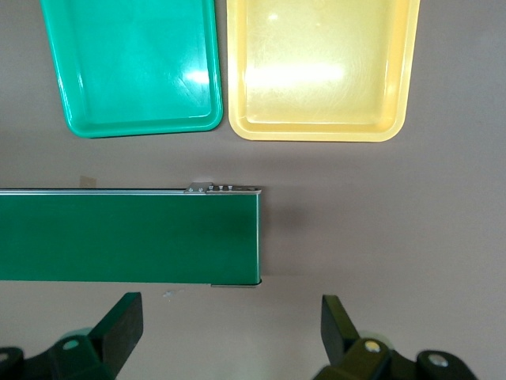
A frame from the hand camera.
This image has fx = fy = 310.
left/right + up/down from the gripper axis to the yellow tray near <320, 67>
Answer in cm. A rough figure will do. right by 11 centimeters / up by 21 centimeters
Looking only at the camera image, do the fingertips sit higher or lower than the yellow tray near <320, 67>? lower
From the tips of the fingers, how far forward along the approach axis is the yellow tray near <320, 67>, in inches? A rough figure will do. around 13 inches
